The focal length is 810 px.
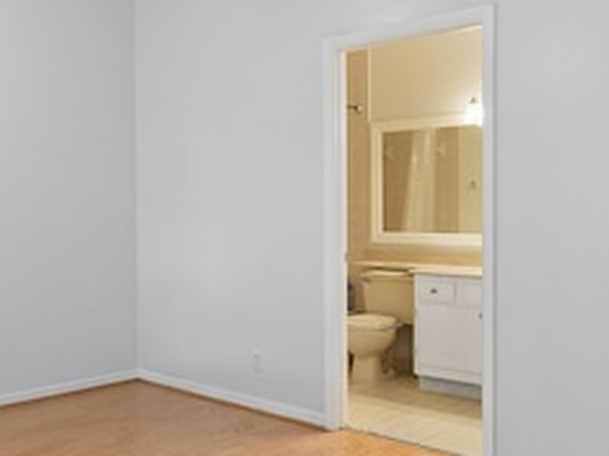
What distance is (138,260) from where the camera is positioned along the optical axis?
5414mm

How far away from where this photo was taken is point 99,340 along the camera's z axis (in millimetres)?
5253

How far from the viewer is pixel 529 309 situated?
144 inches

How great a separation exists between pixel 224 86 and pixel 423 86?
1.91 meters

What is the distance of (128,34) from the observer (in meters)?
5.32

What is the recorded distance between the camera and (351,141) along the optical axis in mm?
6506

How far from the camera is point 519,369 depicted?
369 cm

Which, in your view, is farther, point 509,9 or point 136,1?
point 136,1

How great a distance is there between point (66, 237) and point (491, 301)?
2688 mm

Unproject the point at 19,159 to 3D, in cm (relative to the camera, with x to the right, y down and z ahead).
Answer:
(-177, -43, 479)

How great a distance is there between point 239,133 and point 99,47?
1208 mm

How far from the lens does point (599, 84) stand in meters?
3.42

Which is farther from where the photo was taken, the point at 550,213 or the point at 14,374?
the point at 14,374

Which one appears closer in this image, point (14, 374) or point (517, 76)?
point (517, 76)

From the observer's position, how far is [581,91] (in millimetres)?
3472

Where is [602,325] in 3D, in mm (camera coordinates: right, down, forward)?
(1169, 388, 3456)

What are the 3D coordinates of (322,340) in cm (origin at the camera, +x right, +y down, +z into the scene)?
(8, 61, 444)

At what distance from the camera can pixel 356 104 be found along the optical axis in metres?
6.45

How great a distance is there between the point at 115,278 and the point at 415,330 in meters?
2.03

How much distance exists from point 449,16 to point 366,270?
264cm

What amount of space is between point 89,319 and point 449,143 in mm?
2841
